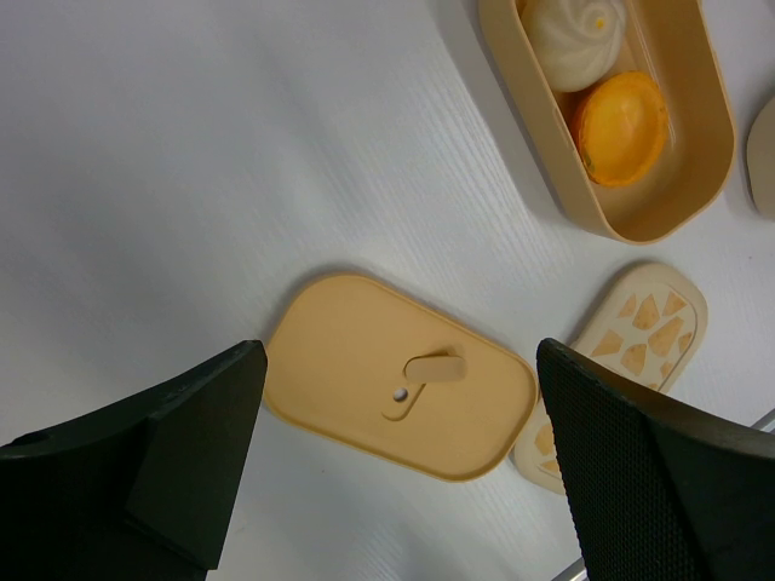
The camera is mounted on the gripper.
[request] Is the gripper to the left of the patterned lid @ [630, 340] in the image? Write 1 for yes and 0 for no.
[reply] 1
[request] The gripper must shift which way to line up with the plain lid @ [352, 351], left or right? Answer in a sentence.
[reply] I'm going with left.
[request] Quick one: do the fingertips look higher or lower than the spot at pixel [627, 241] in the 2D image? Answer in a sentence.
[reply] The fingertips are lower in the 2D image.
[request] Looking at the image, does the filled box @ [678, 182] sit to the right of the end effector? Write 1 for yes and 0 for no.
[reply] 1
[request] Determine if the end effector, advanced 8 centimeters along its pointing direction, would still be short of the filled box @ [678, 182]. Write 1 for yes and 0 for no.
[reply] 1
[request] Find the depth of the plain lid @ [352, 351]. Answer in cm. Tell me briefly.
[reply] Looks like 28.6 centimeters.
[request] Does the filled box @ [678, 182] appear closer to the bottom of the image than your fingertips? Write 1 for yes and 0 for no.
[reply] 0.
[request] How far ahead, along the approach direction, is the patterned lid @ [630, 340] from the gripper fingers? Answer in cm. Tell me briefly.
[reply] 11.4 centimeters.
